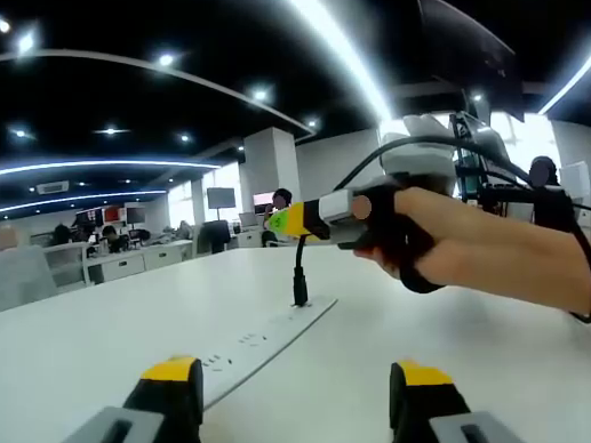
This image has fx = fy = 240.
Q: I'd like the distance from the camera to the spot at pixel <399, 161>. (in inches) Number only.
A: 7.3
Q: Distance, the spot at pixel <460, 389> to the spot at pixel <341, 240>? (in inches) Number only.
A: 6.2
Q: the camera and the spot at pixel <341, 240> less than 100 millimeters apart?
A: Nope.
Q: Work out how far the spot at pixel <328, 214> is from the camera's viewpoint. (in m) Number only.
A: 0.202
